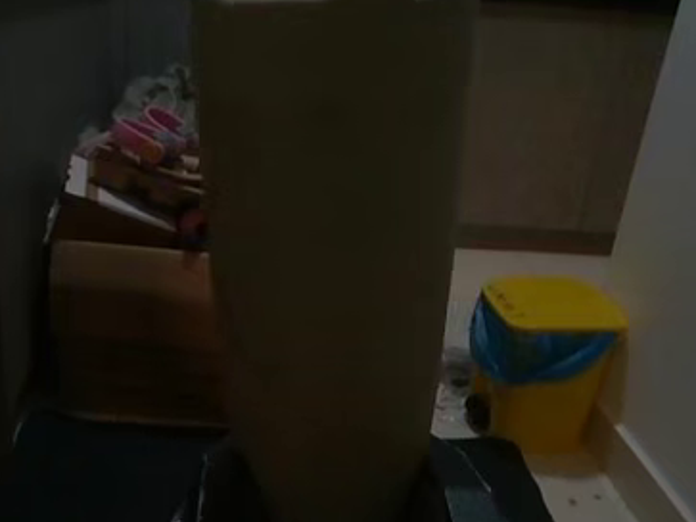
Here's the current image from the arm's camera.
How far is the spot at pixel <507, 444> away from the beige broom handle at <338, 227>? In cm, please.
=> ~134.4cm.
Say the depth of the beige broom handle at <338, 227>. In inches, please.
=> ~2.6in.
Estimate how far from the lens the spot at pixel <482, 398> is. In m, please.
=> ~1.415m.
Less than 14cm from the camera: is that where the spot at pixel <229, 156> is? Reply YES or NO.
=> YES.
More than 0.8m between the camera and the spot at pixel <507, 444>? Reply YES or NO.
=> YES.
